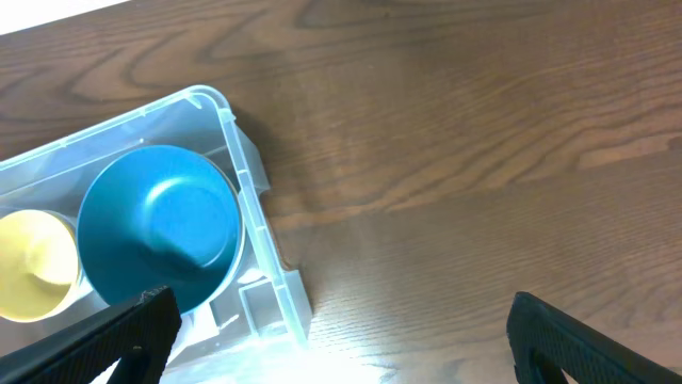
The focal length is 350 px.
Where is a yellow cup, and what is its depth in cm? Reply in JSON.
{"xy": [41, 273], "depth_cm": 39.2}
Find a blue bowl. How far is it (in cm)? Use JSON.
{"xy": [160, 228], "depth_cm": 39.6}
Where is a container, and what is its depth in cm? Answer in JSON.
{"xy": [249, 331], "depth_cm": 41.2}
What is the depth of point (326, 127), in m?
0.42
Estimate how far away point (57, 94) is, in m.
0.46
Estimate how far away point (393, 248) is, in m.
0.41
